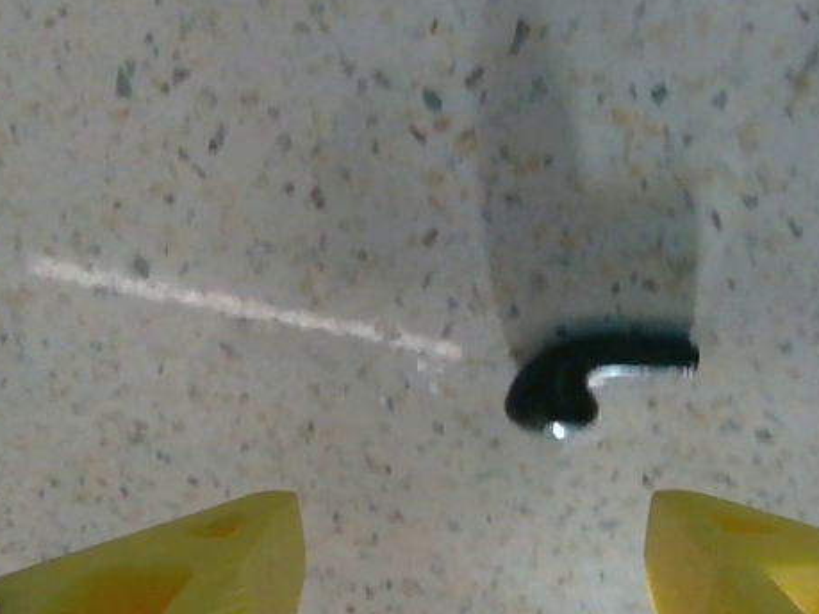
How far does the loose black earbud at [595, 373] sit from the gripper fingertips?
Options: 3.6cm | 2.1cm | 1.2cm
3.6cm
